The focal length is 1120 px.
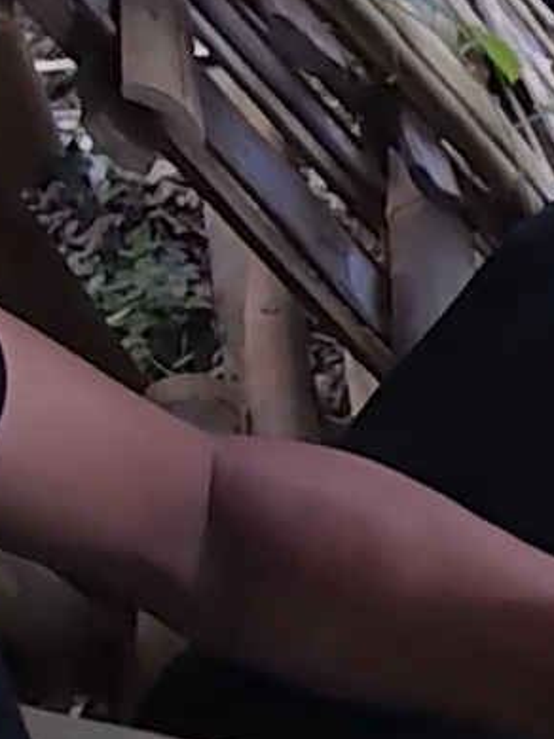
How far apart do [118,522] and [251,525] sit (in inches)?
1.85

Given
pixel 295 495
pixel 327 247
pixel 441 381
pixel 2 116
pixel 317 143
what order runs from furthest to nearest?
pixel 2 116
pixel 317 143
pixel 327 247
pixel 441 381
pixel 295 495

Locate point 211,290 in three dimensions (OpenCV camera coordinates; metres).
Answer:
(-0.074, -0.090, 1.299)

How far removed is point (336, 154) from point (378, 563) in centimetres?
46.5

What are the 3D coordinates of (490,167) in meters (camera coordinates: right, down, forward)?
(0.126, -0.119, 0.650)

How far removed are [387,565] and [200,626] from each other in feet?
0.241

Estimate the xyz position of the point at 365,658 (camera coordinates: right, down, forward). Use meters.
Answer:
(0.028, 0.093, 0.355)

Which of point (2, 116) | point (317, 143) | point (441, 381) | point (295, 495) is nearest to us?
point (295, 495)

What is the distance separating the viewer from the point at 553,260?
0.411 meters

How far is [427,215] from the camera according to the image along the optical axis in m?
0.697

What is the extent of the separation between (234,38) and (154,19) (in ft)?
0.568

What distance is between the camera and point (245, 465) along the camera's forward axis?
0.379 m

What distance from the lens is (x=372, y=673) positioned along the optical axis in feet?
1.172

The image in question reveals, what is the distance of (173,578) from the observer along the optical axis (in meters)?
0.383

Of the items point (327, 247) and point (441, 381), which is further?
point (327, 247)

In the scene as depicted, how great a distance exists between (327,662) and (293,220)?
0.323 meters

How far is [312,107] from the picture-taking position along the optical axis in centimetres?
73.9

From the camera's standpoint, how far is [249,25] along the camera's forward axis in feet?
2.291

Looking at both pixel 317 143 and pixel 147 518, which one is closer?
pixel 147 518

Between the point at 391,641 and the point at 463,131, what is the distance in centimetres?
37.1

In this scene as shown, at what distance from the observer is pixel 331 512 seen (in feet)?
1.202

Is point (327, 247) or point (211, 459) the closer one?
point (211, 459)

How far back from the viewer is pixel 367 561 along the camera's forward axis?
0.357 meters
